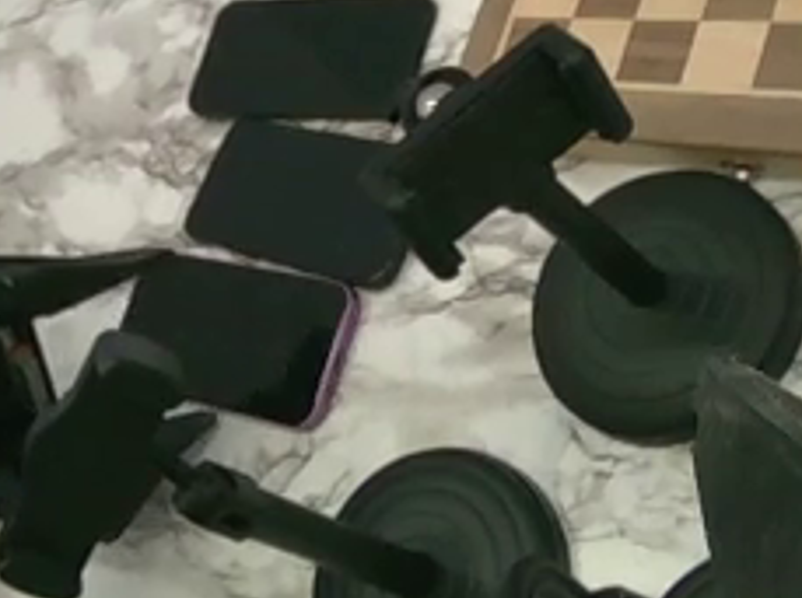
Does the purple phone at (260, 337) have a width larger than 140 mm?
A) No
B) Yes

A) No

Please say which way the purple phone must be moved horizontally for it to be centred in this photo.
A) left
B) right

B) right

